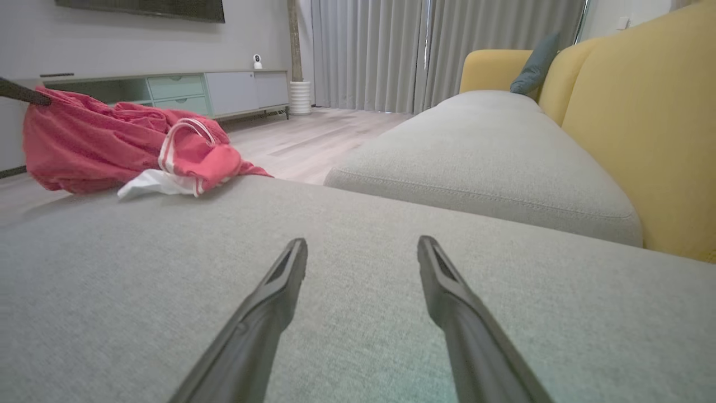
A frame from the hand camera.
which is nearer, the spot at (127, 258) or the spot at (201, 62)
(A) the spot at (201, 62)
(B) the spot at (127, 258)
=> (B) the spot at (127, 258)
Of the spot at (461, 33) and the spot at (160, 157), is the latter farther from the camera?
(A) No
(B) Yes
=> (A) No
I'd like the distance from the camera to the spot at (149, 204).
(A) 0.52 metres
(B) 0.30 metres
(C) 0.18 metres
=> (B) 0.30 metres
